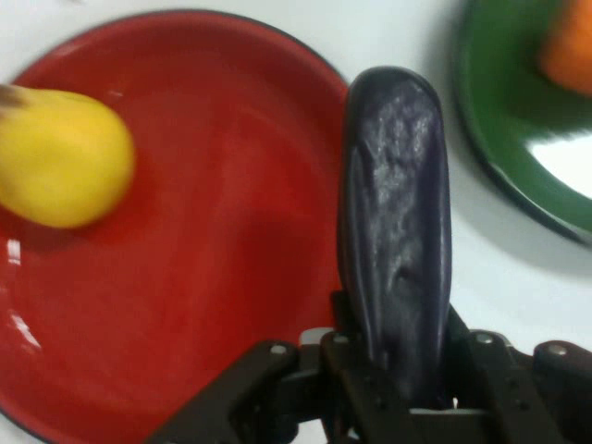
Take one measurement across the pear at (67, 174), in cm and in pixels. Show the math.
True size ≈ 7.0 cm
Edge pixels: (67, 92), (67, 228)
Size in the image = 228 − 92 = 136 px
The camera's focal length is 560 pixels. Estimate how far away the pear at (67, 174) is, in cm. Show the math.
Distance = focal length × true size / size in the image = 560 × 7.0 / 136 = 28.8 cm
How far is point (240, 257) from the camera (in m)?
0.32
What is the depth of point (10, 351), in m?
0.31
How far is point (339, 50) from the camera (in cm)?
33.9
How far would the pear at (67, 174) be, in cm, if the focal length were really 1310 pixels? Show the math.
Distance = focal length × true size / size in the image = 1310 × 7.0 / 136 = 67.4 cm
